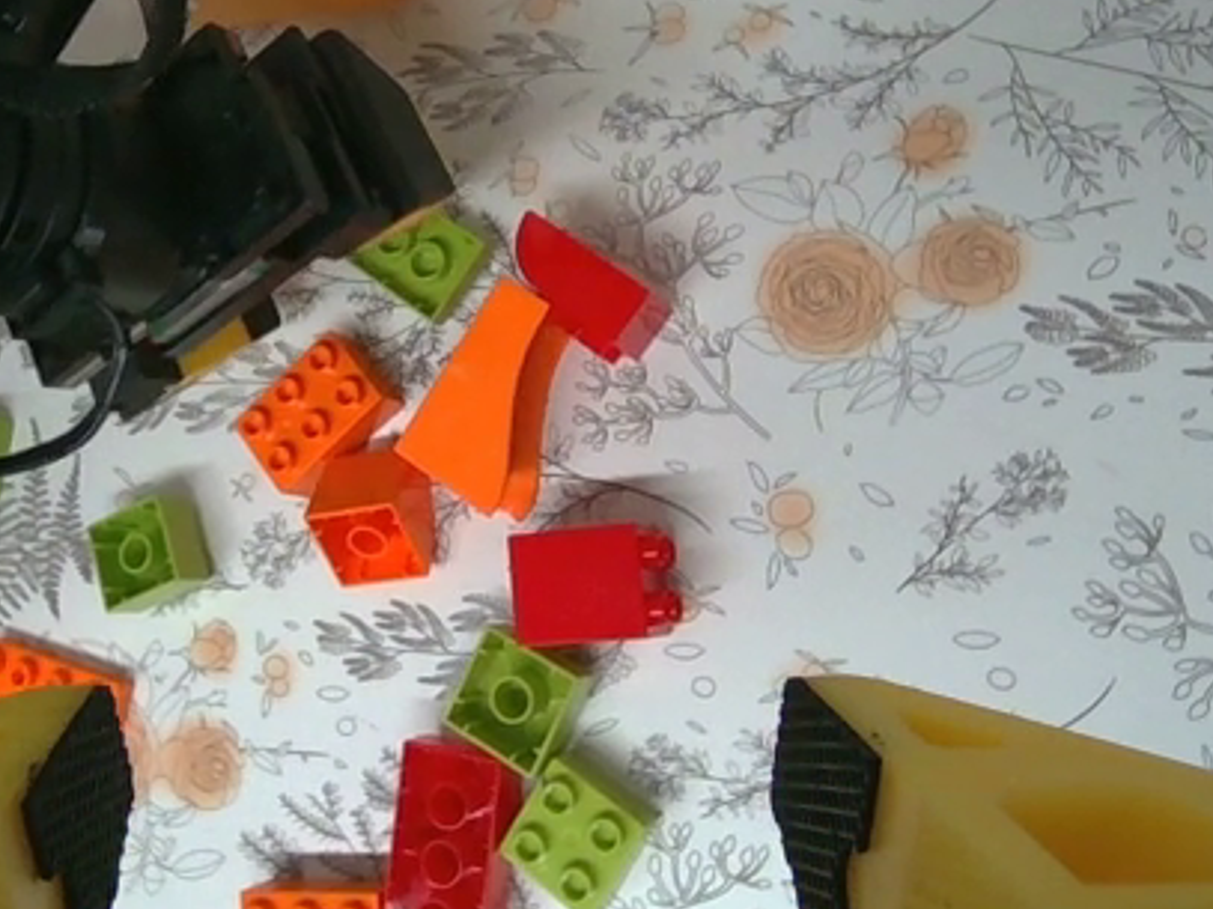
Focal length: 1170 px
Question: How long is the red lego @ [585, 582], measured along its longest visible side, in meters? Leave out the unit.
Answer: 0.043

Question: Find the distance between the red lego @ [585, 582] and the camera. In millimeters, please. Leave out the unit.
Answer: 326

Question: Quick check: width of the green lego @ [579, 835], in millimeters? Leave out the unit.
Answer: 33

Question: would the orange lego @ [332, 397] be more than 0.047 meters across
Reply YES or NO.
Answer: NO.

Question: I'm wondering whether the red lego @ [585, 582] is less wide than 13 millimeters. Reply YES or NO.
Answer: NO.

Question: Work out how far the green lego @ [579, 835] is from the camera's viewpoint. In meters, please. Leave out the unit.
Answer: 0.323

